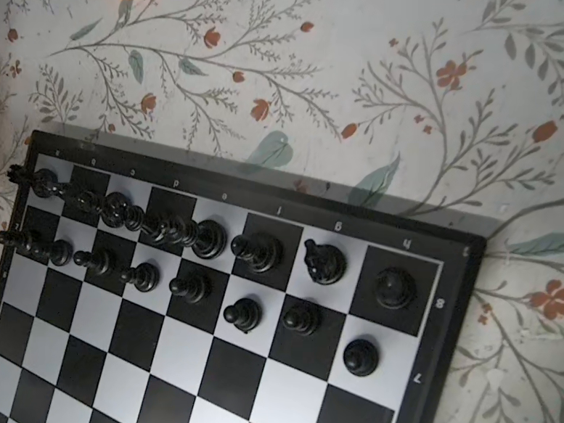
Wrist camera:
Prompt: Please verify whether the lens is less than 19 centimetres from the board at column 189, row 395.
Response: No

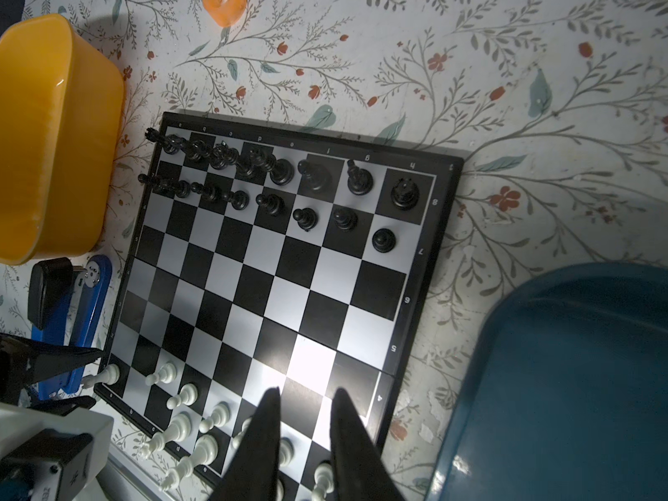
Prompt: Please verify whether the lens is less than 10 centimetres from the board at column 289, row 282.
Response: No

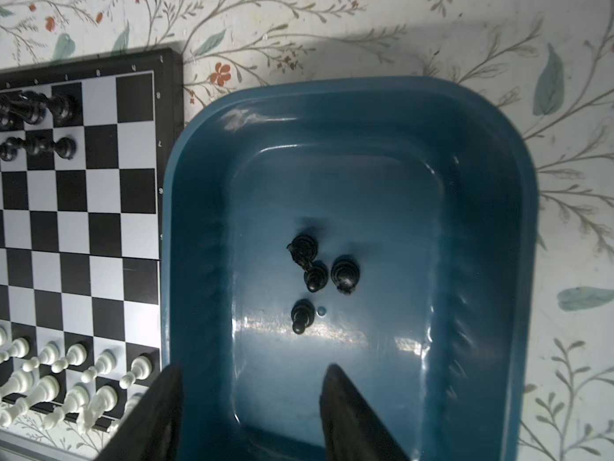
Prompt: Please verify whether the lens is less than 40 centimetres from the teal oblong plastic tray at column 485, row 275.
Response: Yes

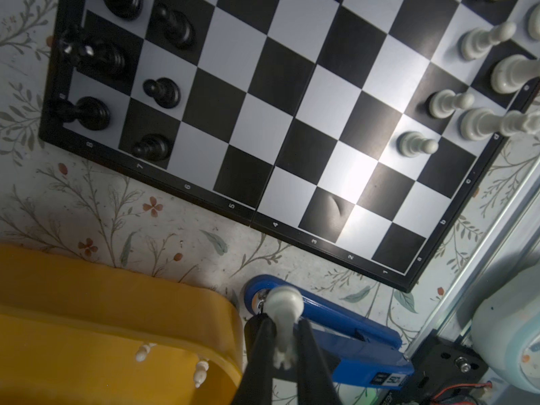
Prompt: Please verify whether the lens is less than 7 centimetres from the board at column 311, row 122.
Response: No

